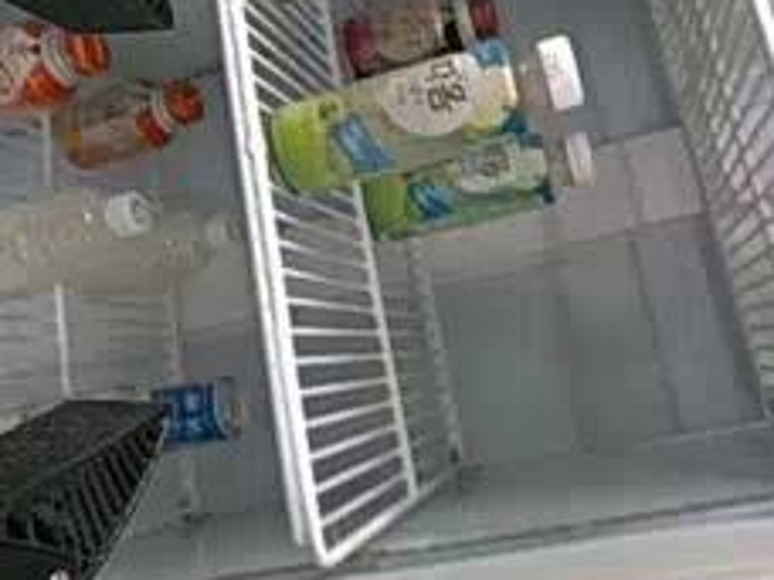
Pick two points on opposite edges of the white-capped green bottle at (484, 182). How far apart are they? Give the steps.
Real size: about 17.4 cm
Endpoints: (367, 210), (591, 157)
Apparent size = sqrt((591 - 367)^2 + (210 - 157)^2) = 230 px
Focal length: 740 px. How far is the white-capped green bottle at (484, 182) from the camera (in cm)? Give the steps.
Depth = focal length * real size / apparent size = 740 * 17.4 / 230 = 56.0 cm
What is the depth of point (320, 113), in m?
0.418
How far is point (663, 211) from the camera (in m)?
0.681
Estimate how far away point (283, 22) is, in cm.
51.7
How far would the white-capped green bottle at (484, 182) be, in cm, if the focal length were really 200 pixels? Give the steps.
Depth = focal length * real size / apparent size = 200 * 17.4 / 230 = 15.1 cm
